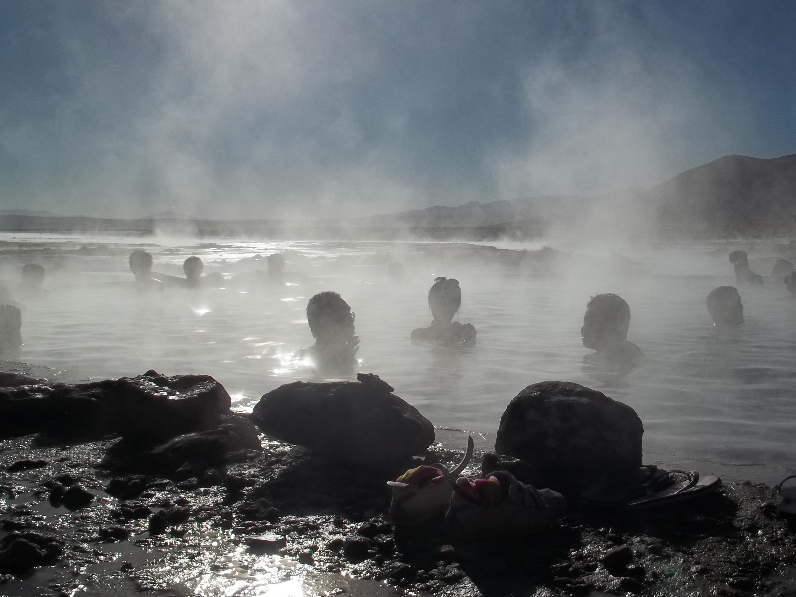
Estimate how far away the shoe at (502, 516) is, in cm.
204.0
